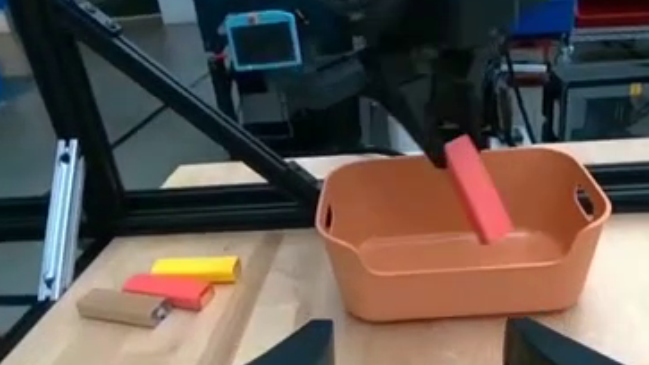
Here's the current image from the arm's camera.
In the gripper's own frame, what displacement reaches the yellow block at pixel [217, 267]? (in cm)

Go 14.2 cm left, 13.8 cm down and 36.0 cm forward.

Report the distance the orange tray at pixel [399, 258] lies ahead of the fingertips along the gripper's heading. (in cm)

About 36.4 cm.

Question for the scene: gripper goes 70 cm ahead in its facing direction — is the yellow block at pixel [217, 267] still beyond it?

No

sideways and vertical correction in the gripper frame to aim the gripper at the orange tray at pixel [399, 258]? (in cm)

In the gripper's frame, pointing the fingers straight at the orange tray at pixel [399, 258] calls for a shift of 1.4 cm right and 13.1 cm down.

